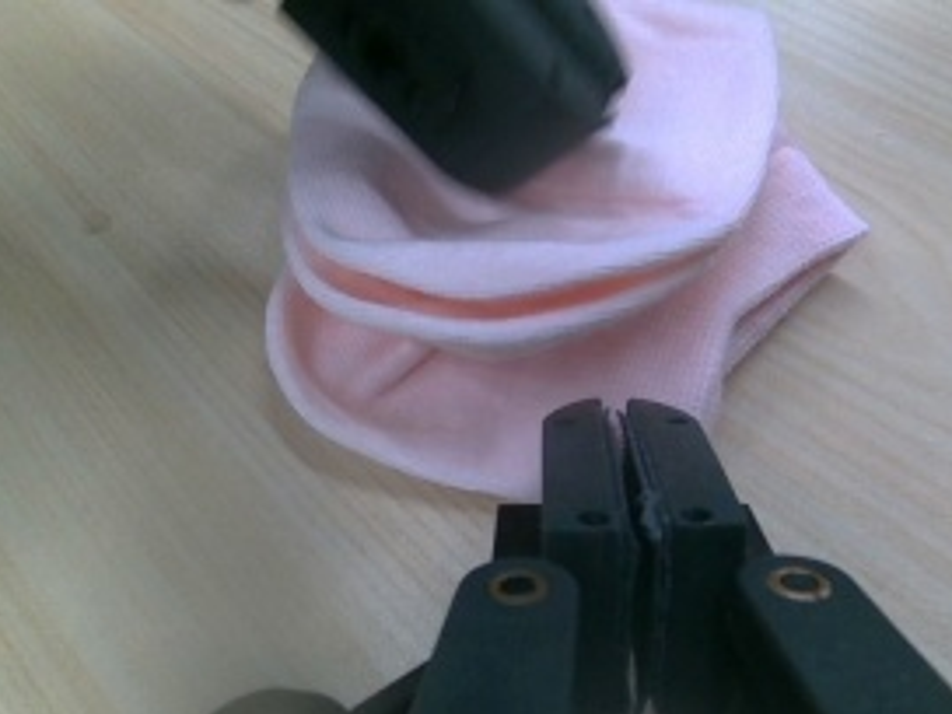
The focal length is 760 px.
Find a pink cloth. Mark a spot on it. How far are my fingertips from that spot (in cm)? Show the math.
Where the fingertips would meet: at (607, 478), depth ≈ 11.2 cm
Pink cloth: at (474, 309), depth ≈ 9.9 cm
Forward = object depth − fingertip depth = 9.9 − 11.2 = -1.3 cm
Right of the fingertips ≈ -1.8 cm
Down from the fingertips ≈ -2.3 cm
Straight-line distance = √(forward² + right² + down²) = √((-1.3)² + (-1.8)² + (-2.3)²) = 3.2 cm
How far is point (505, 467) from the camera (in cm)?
10.7
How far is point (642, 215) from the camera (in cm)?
10.6
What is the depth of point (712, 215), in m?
0.101
